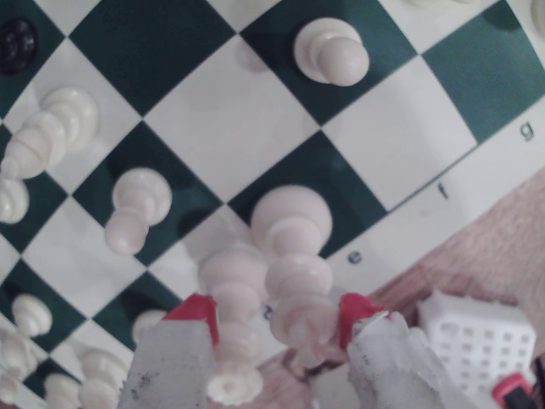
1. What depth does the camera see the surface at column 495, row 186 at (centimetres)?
14.4 cm.
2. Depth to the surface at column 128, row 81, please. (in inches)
4.9 in.
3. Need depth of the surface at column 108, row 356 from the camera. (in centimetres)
16.9 cm.
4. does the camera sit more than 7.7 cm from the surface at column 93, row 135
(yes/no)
Yes.
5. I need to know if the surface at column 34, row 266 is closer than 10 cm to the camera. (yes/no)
No.
